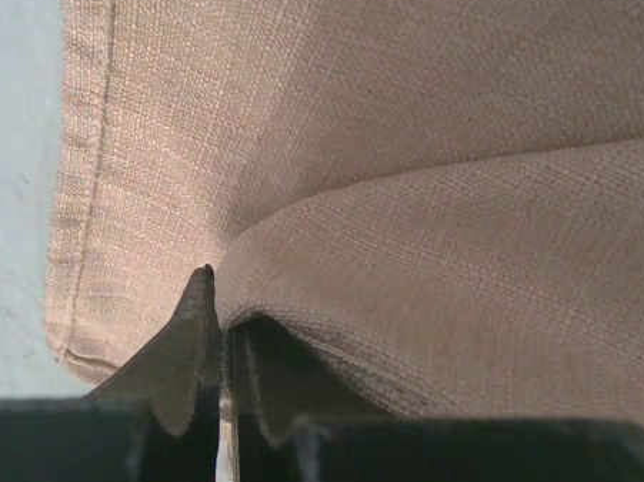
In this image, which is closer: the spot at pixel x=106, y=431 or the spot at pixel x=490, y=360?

the spot at pixel x=106, y=431

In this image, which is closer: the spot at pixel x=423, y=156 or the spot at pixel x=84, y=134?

the spot at pixel x=423, y=156

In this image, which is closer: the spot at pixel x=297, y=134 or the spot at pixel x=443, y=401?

the spot at pixel x=443, y=401

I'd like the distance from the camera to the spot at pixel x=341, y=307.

10.3cm

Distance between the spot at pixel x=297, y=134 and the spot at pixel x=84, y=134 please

5.4cm

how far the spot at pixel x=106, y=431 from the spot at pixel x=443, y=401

6.5cm

